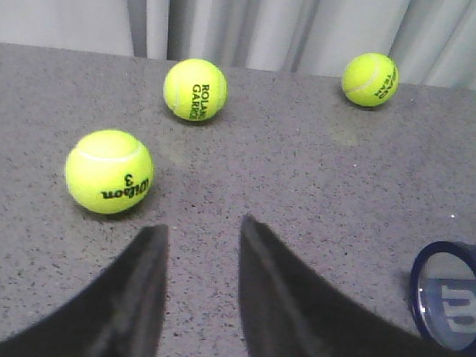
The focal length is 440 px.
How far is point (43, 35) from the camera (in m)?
0.576
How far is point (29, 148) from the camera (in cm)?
42.0
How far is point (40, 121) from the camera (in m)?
0.456
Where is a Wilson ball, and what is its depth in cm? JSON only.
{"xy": [110, 172], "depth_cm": 32.7}
